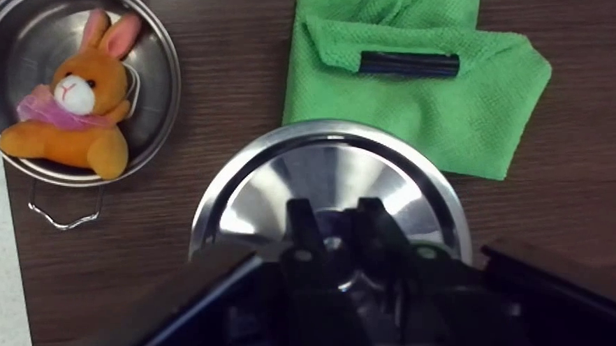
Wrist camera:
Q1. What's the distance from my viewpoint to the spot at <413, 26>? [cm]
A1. 26.8

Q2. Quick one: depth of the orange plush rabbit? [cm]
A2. 23.4

